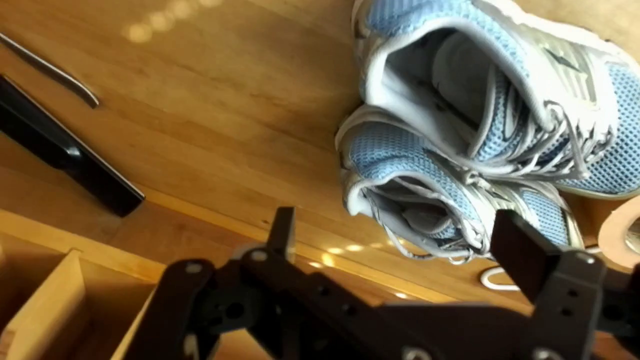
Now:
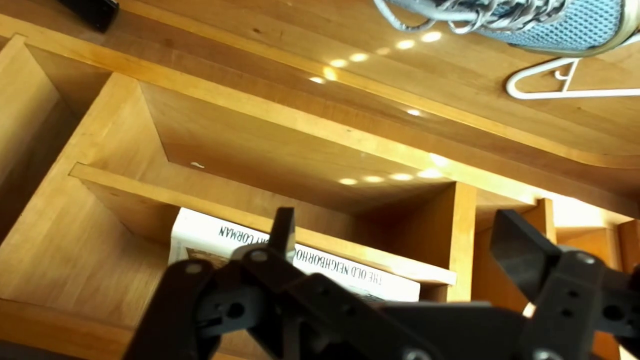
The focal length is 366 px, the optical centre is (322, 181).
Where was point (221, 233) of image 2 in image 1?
out of view
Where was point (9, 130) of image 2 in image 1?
[38, 341]
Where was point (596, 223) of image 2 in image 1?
out of view
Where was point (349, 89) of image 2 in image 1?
[344, 273]
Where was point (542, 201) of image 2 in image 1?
out of view
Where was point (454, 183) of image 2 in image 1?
out of view
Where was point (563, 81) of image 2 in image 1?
hidden
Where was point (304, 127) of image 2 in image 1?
hidden
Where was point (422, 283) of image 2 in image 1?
out of view
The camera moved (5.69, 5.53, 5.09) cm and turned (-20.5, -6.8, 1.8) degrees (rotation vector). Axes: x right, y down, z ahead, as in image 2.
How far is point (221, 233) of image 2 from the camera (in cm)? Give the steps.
Same point in image 1: out of view, so can't triangulate
Estimated depth ≈ 23.7 cm
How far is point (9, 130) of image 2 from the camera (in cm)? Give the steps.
Same point in image 1: (38, 341)
Lens distortion: small
Corrected for the turn = (38, 341) rotated by (20.5, 6.8, -1.8) degrees = (124, 201)
Disparity in x = 124 − 9 = 115 px
Pixels from centre = 124 − 322 = -198 px
Depth = (focal length × move right − pixels from centre × move ahead) ÷ disparity = (366 × 5.69 − (-198) × 5.09) ÷ 115 = (2082.54 − (-1007.82)) ÷ 115 = 3090.36 ÷ 115 = 26.9 cm
